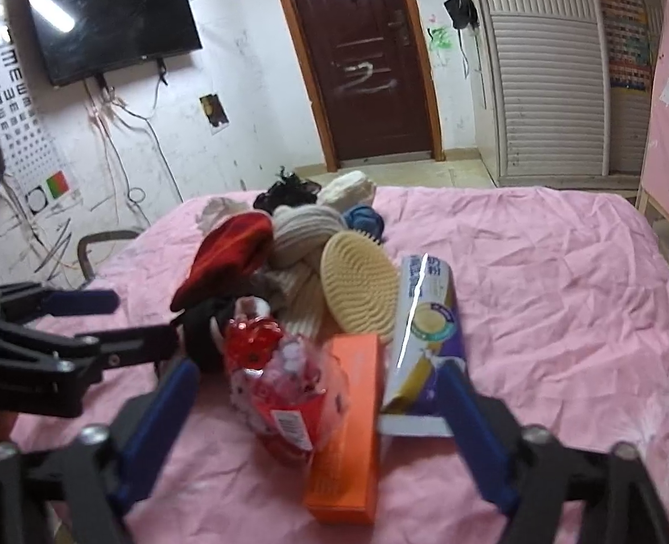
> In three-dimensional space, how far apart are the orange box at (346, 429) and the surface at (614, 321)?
168 millimeters
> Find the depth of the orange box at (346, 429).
131 millimeters
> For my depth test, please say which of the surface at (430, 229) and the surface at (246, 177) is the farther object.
the surface at (246, 177)
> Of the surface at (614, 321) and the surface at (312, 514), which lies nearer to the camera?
the surface at (312, 514)
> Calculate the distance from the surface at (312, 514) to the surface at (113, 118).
1387 millimeters
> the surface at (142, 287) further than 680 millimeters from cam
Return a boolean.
false
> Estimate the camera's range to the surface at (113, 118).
1022 millimeters
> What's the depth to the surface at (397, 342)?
171 millimeters
